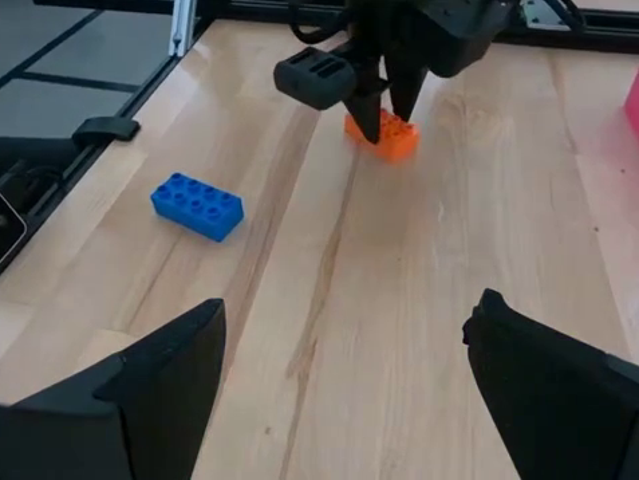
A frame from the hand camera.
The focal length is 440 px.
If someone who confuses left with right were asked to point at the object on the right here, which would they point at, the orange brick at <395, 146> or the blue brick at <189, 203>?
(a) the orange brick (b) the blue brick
b
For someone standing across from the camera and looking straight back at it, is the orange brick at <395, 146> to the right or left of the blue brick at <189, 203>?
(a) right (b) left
b
